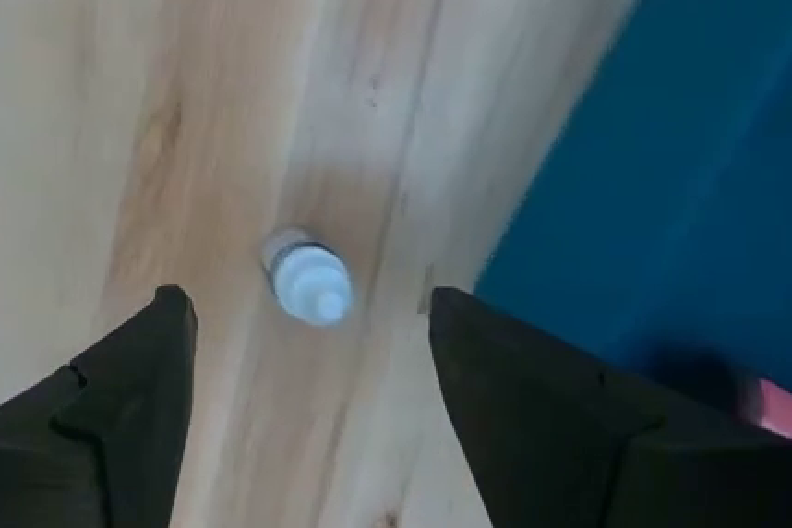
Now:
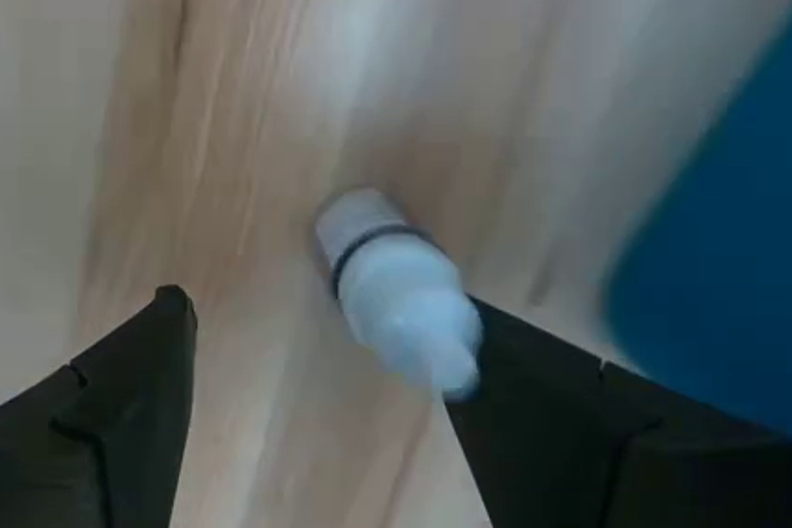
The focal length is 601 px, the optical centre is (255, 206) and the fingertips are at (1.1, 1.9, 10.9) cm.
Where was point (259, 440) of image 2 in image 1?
[226, 410]
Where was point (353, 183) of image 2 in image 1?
[288, 223]
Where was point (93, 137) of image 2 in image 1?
[116, 191]
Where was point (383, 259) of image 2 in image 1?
[310, 274]
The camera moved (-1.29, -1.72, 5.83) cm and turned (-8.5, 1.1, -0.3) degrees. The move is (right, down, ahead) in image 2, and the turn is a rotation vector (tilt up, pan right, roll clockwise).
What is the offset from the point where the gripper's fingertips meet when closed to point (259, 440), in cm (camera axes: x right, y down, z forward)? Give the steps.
In image 1: (226, 410)
Lens distortion: small
Corrected for the turn = (226, 410) rotated by (8.5, -1.1, 0.3) degrees = (215, 315)
Parallax in y = 315 - 440 = -125 px
Pixels from centre = 315 - 206 = 109 px
Depth = (focal length · move down - pixels from centre · move ahead) / parallax = (601 · (-1.72) - 109 · 5.83) / (-125) = (-1033.72 - 635.47) / (-125) = -1669.19 / (-125) = 13.4 cm
Right of the camera = (x - centre x) · depth / focal length = (259 - 255) · 13.4 / 601 = 0.1 cm
Down from the camera = (y - centre y) · depth / focal length = (440 - 206) · 13.4 / 601 = 5.2 cm
Offset = (right, down, depth) - fingertips = (0.1, 5.2, 13.4) - (1.1, 1.9, 10.9) = (-1.0, 3.3, 2.5) cm
Would closing now pinch that exact spot? no
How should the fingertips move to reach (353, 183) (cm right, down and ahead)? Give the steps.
In image 1: (288, 223)
Lens distortion: small
Corrected for the turn = (288, 223) rotated by (8.5, -1.1, 0.3) degrees = (277, 134)
Parallax in x = 277 - 353 = -76 px
Pixels from centre = 277 - 255 = 22 px
Depth = (focal length · move right - pixels from centre · move ahead) / parallax = (601 · (-1.29) - 22 · 5.83) / (-76) = (-775.29 - 128.26) / (-76) = -903.55 / (-76) = 11.9 cm
Right of the camera = (x - centre x) · depth / focal length = (353 - 255) · 11.9 / 601 = 1.9 cm
Down from the camera = (y - centre y) · depth / focal length = (183 - 206) · 11.9 / 601 = -0.5 cm
Offset = (right, down, depth) - fingertips = (1.9, -0.5, 11.9) - (1.1, 1.9, 10.9) = (0.8, -2.4, 1.0) cm
Would closing now pinch that exact spot? no
